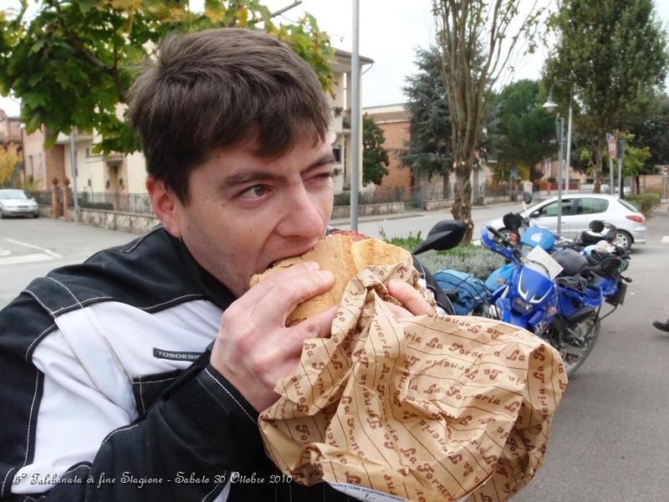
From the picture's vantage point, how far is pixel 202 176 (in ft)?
4.16

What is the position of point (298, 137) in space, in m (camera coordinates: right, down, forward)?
(-0.09, -0.27, 1.29)

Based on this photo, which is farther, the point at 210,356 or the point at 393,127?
the point at 393,127

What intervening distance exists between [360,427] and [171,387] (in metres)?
0.41

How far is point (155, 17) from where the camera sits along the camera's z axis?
3.53 m

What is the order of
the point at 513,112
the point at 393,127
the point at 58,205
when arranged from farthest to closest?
the point at 513,112
the point at 393,127
the point at 58,205

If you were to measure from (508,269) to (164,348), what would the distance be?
4.54 m

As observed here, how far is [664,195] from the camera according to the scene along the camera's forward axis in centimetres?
5125

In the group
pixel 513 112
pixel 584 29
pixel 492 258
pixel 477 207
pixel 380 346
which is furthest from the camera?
pixel 513 112

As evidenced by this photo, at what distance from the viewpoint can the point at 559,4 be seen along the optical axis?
26.6ft

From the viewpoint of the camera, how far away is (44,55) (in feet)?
11.5

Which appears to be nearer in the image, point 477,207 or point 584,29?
point 584,29

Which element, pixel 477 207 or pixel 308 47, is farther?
pixel 477 207

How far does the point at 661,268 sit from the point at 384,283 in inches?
548

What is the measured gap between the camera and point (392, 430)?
1007 mm

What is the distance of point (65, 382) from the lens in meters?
1.13

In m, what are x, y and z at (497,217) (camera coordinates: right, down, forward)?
(8.87, -1.85, 29.83)

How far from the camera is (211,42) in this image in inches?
53.3

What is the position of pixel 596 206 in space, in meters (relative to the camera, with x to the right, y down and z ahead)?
(7.57, -1.29, 15.79)

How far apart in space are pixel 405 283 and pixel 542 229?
15.7 feet

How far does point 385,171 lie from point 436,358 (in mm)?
42775

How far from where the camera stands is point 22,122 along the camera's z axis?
3656 millimetres

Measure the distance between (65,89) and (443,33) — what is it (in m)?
5.71
